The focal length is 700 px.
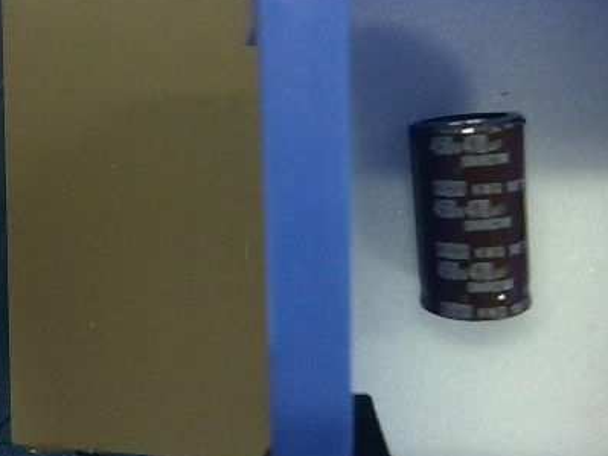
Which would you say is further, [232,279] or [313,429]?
[232,279]

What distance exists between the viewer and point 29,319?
331mm

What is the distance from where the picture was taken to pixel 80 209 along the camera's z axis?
0.32 metres

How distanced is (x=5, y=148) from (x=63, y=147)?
27 mm

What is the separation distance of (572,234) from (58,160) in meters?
0.22

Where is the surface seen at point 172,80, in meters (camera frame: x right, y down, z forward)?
(-0.057, -0.065, 0.304)

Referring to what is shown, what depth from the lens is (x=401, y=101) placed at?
0.912 ft

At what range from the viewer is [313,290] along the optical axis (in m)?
0.10

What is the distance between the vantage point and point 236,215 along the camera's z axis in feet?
1.04

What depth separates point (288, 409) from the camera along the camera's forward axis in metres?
0.10

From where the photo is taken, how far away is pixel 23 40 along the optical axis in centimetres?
30.1

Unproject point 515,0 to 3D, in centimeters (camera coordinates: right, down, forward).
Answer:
(8.2, -8.8, 27.1)

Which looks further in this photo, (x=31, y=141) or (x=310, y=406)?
(x=31, y=141)

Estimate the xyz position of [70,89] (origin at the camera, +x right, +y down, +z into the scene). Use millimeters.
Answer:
(-103, -61, 305)

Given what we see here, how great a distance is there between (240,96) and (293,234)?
0.722 ft

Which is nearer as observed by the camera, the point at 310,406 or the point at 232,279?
the point at 310,406

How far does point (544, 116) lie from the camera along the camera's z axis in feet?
0.92

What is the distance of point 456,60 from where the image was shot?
0.28m

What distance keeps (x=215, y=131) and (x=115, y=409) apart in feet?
0.47

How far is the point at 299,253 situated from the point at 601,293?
236 mm

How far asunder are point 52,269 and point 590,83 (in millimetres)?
246
